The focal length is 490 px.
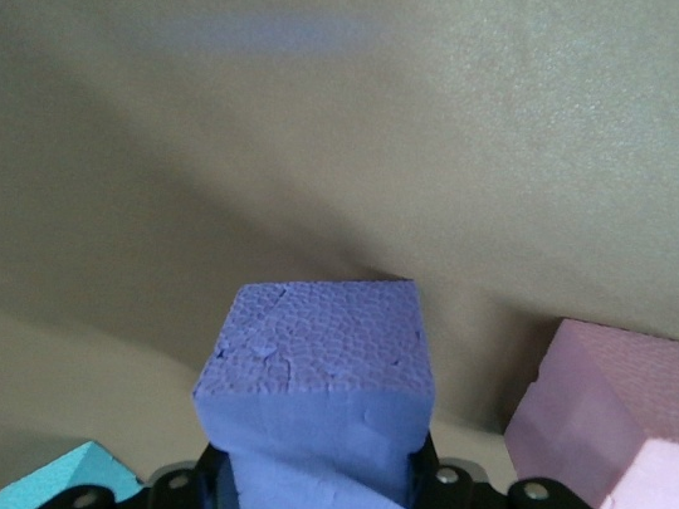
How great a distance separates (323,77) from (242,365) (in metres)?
0.085

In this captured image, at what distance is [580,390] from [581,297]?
0.034m

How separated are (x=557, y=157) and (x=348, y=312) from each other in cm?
8.2

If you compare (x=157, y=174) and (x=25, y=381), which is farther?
(x=25, y=381)

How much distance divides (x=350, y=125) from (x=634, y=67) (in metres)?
0.085

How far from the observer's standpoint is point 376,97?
0.144 meters

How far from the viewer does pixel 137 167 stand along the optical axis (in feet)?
0.511

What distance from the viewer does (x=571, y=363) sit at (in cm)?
16.4

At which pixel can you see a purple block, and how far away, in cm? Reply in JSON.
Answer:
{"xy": [316, 385], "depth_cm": 12.1}

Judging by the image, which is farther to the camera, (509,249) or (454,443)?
(454,443)

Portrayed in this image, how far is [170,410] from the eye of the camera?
7.87 inches

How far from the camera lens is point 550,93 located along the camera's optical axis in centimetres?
14.1

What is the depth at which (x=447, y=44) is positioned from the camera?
0.137m

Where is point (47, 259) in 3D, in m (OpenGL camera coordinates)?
(-0.101, -0.002, -0.171)

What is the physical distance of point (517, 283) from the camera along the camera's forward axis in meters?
0.170

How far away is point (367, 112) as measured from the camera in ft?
0.478

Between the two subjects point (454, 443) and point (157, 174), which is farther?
point (454, 443)

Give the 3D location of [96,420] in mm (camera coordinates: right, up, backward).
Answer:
(-100, -69, -203)
